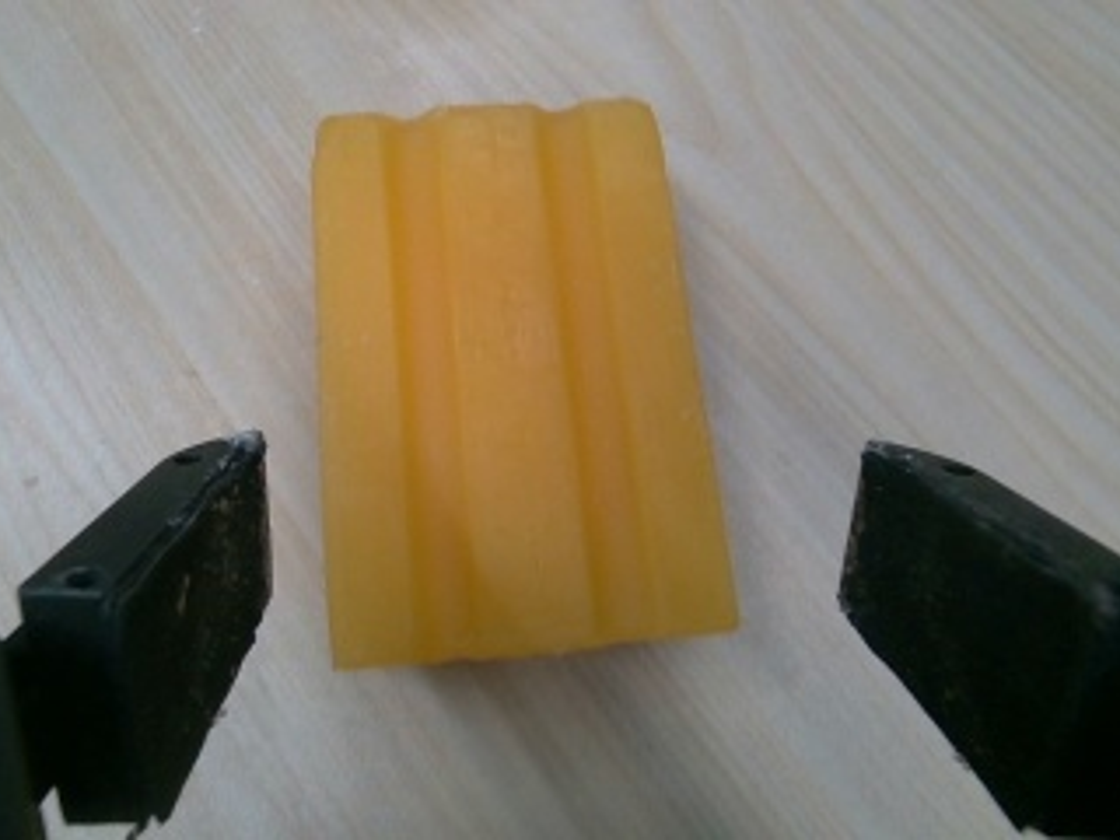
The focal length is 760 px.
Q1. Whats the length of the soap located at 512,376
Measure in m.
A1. 0.106

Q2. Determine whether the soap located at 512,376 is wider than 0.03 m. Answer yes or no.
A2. yes

